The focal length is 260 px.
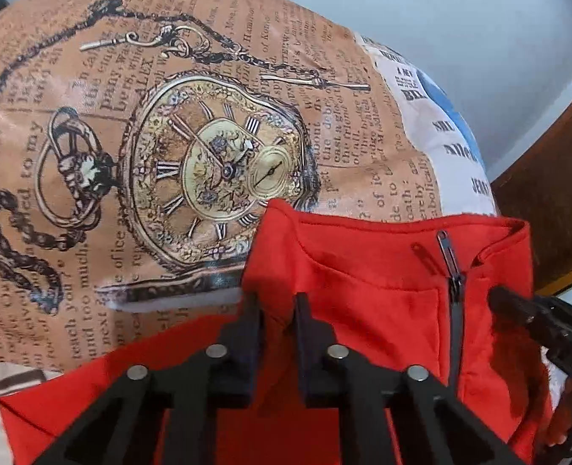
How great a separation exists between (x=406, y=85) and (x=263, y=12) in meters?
0.151

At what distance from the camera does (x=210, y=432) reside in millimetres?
47

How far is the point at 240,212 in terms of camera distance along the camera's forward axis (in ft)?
0.421

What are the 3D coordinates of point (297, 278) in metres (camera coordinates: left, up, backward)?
(-0.005, -0.020, -0.116)

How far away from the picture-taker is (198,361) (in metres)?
0.068

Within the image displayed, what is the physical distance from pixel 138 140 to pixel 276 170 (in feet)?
0.241

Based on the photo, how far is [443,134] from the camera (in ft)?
0.587

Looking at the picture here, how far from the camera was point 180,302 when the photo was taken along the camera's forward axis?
112 millimetres

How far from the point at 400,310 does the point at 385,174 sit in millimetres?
84

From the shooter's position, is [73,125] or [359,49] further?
[359,49]

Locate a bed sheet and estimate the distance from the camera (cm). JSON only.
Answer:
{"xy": [66, 175], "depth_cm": 7.4}

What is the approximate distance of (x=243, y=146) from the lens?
12.8 centimetres

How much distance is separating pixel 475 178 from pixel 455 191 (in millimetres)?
31

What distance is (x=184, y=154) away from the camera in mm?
108

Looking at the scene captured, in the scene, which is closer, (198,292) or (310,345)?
(310,345)

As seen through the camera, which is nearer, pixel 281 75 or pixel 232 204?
pixel 232 204

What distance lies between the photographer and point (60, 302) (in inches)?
3.34

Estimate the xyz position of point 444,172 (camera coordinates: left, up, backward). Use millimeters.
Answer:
(-112, 43, -156)
